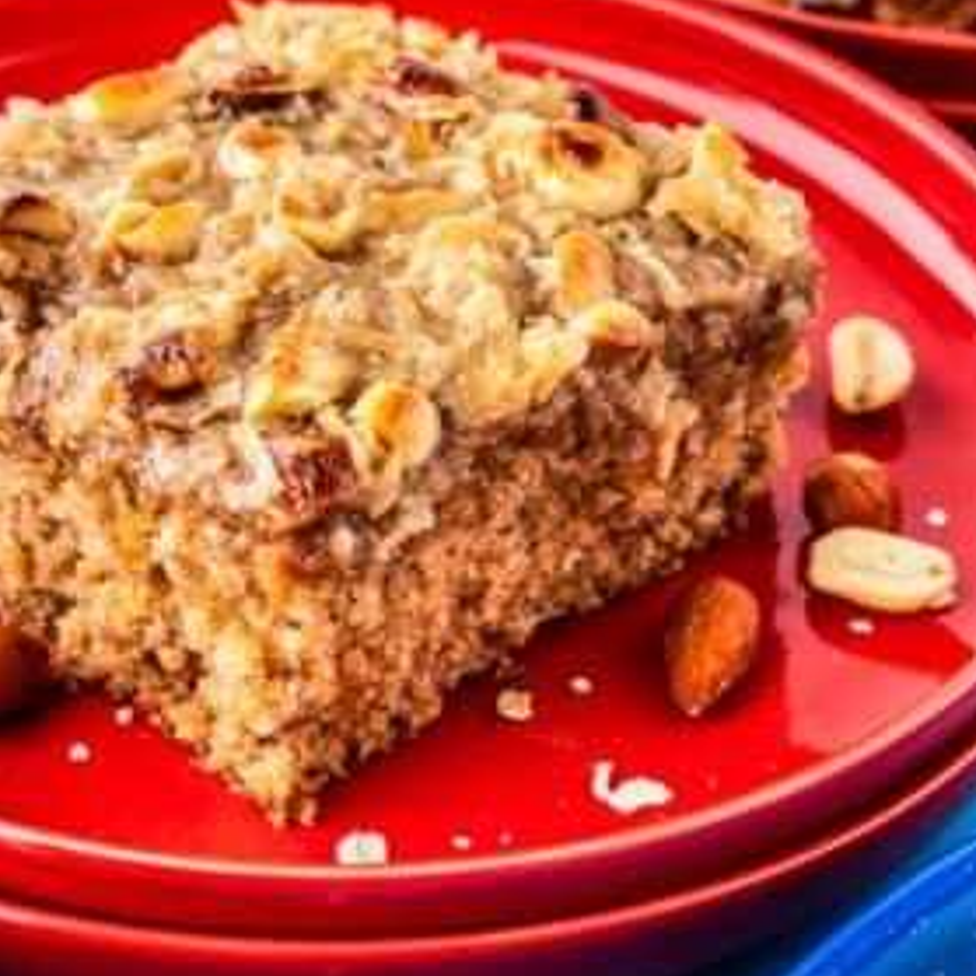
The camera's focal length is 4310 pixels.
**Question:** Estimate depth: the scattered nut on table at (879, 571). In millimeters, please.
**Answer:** Approximately 499 millimeters.

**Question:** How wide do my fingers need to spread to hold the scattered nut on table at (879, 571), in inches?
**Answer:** Approximately 0.4 inches.

